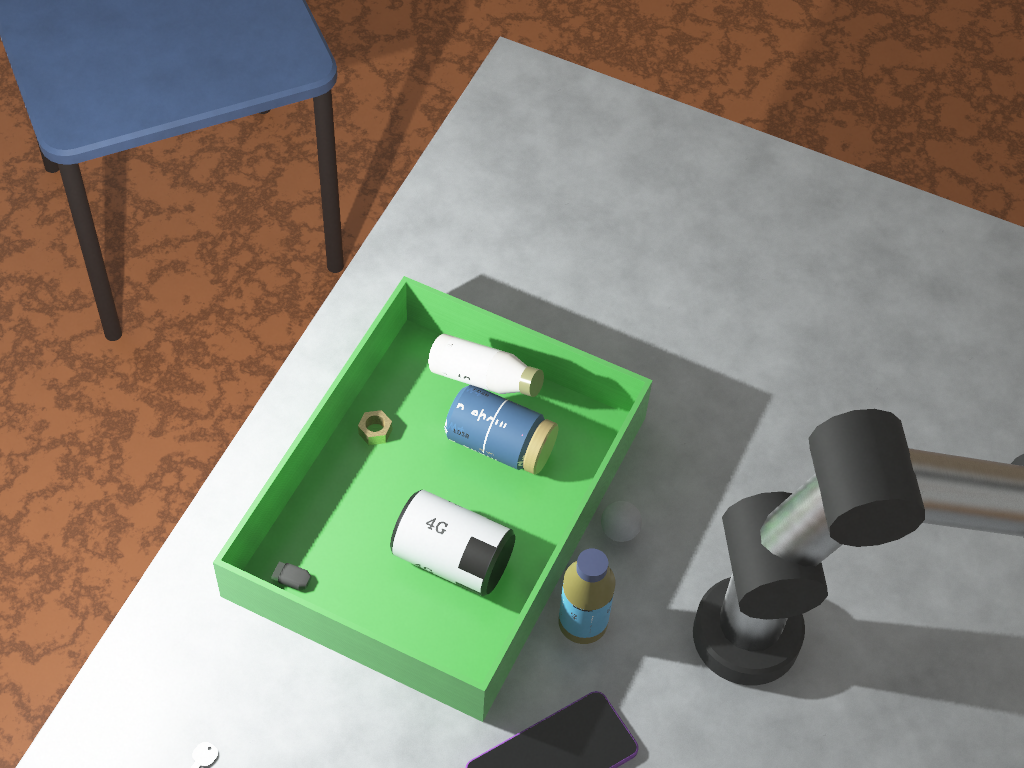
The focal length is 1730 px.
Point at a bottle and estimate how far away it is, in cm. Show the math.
Location: (483, 366)
Edges: (430, 350), (541, 384)
Apparent span = √((541 - 430)² + (384 - 350)²) = 116 px
Physical span ≈ 12.8 cm
Distance = focal length · physical span / apparent span = 1730 · 12.8 / 116 = 190.9 cm
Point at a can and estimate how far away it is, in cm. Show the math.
Location: (452, 542)
Edges: (398, 517), (505, 566)
Apparent span = √((505 - 398)² + (566 - 517)²) = 118 px
Physical span ≈ 11.9 cm
Distance = focal length · physical span / apparent span = 1730 · 11.9 / 118 = 174.5 cm
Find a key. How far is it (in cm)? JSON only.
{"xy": [204, 755], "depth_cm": 167.3}
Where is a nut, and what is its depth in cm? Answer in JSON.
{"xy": [371, 420], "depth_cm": 188.2}
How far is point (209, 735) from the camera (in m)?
1.688
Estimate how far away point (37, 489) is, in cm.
263.9
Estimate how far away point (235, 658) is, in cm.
173.4
